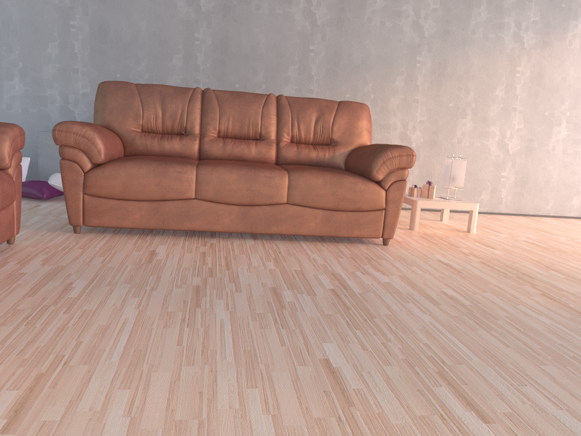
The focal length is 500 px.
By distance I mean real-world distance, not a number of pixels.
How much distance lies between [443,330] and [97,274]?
1478mm

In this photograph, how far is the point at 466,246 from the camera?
348 centimetres

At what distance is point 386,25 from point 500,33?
1.16 meters

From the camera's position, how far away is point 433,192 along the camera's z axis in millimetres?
4060

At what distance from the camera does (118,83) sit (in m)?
3.62

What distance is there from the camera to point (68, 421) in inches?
44.9

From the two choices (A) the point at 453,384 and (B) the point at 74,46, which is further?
(B) the point at 74,46

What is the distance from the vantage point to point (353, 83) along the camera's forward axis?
479 centimetres

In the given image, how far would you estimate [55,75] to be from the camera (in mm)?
4384

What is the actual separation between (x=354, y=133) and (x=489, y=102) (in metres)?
2.00

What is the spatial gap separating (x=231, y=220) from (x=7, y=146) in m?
1.26

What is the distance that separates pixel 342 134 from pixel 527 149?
247 centimetres

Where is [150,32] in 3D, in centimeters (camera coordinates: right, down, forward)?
(-124, -164, 444)

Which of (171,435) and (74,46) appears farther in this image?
(74,46)

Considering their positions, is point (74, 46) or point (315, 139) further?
point (74, 46)

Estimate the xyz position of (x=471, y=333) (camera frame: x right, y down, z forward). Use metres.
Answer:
(0.67, 0.43, 1.86)

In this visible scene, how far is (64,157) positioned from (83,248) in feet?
1.93

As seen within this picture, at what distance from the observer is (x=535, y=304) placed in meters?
2.28

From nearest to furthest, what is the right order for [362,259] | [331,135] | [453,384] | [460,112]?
1. [453,384]
2. [362,259]
3. [331,135]
4. [460,112]

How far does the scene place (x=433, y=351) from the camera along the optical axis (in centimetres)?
167

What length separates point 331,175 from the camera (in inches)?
124

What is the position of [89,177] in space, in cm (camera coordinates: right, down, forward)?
(-116, -23, 290)

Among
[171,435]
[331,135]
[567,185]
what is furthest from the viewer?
[567,185]
